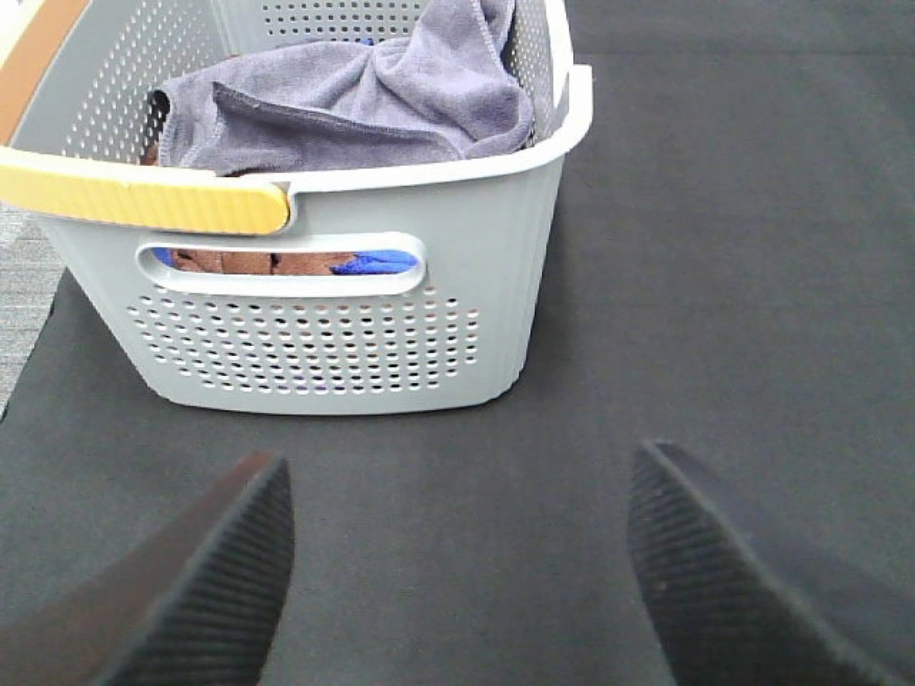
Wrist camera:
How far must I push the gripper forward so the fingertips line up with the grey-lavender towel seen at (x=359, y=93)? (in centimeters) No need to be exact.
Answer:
42 cm.
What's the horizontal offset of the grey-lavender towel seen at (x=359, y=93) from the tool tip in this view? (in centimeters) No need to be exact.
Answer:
6 cm to the left.
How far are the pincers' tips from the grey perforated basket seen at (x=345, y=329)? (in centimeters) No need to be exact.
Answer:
23 cm.
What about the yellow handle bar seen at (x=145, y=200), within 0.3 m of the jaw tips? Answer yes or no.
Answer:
Yes.
